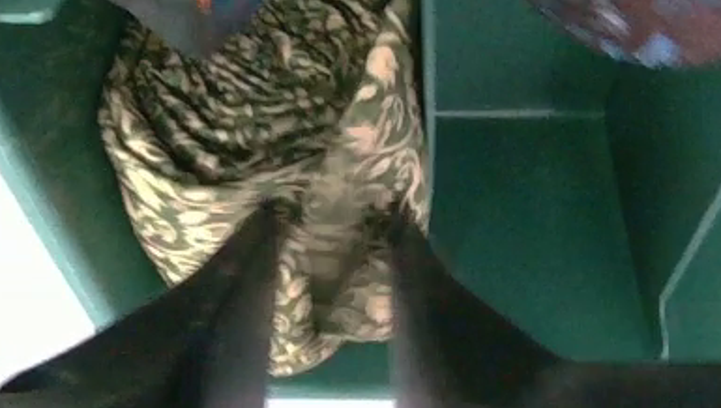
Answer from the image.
> Please tell me the depth of the spot at <375, 204> as seen from the camera. Round it.
It's 0.14m away.
> Would you say the spot at <521, 304> lies more than 0.08m from where the camera is?
yes
> What's the distance to the spot at <379, 240> from the camera position? Round it.
Roughly 0.15m.
> Work out which of the spot at <590, 221> and the spot at <293, 247> is closer to the camera.
The spot at <293, 247> is the nearer one.
> Taking depth into account, what's the distance between the spot at <521, 304> and the spot at <293, 247>? Round it.
My estimate is 0.08m.
> How far is the spot at <343, 145> from me, looking through this camera? Round it.
The camera is 0.13m from the spot at <343, 145>.
